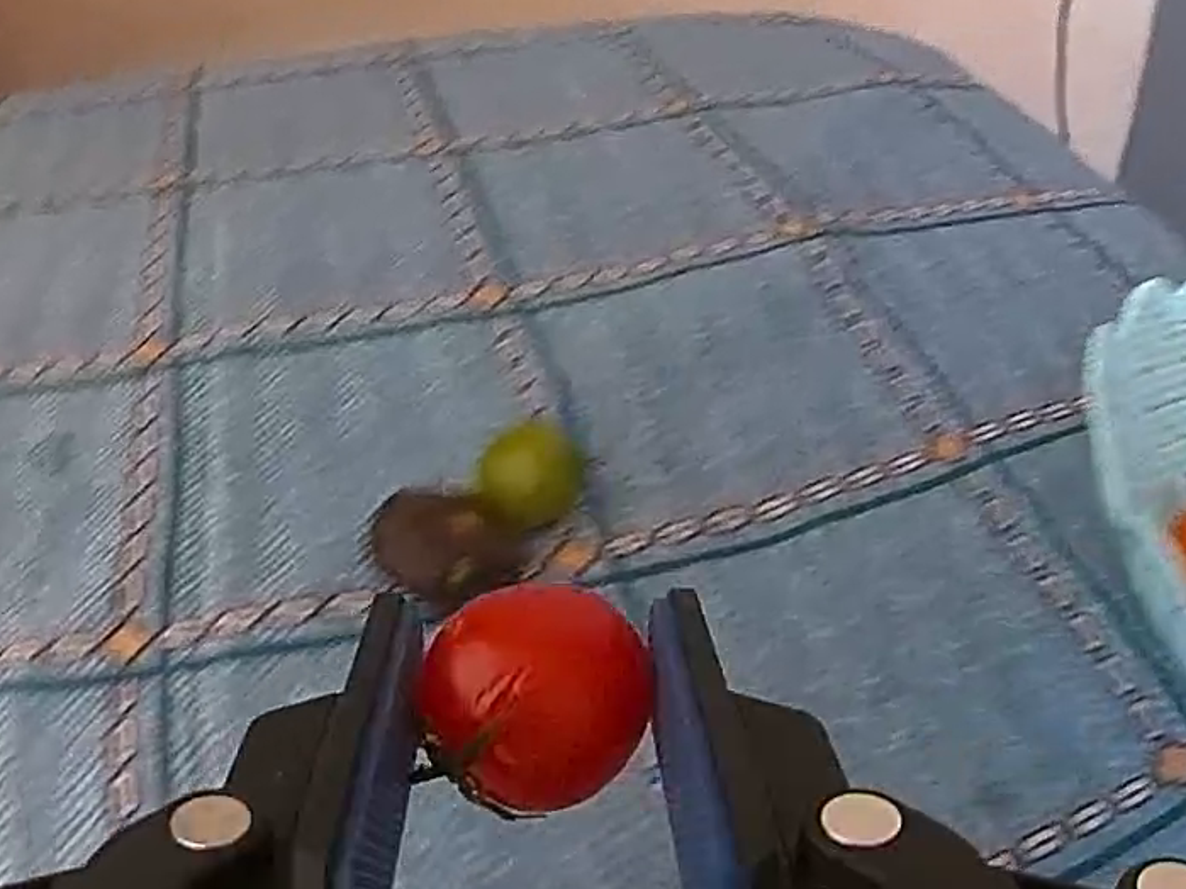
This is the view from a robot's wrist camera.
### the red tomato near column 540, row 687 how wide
~2.6 centimeters.

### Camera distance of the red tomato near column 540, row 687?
~10.6 centimeters.

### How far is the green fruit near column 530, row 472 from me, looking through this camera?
~28.7 centimeters.

